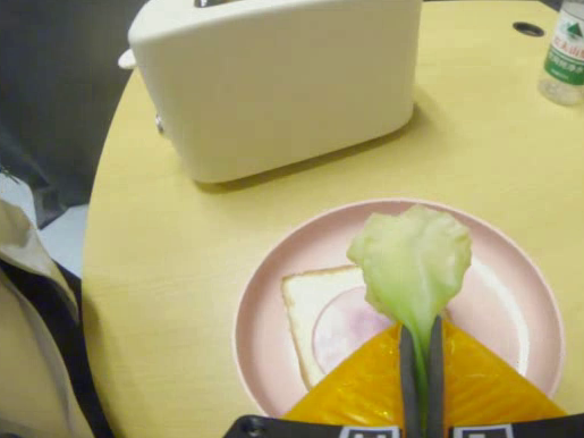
1. Of pixel x=416, y=434 and pixel x=331, y=320, which sits deeper in the scene?
A) pixel x=331, y=320
B) pixel x=416, y=434
A
2. Let me know the depth of pixel x=193, y=57.
A) 207 millimetres
B) 393 millimetres
A
3. Depth to pixel x=483, y=412, please.
A) 165 millimetres
B) 75 millimetres
C) 361 millimetres
B
4. Give the depth of pixel x=513, y=157 relative to the camera.
A) 202 millimetres
B) 423 millimetres
C) 292 millimetres
C
5. Of the two, pixel x=399, y=193 and pixel x=259, y=404, which one is farther back?
A) pixel x=399, y=193
B) pixel x=259, y=404
A
6. How far would I have to move to get from pixel x=331, y=320 to pixel x=513, y=157 in a straight line?
A) 350 millimetres
B) 161 millimetres
C) 515 millimetres
D) 237 millimetres
D
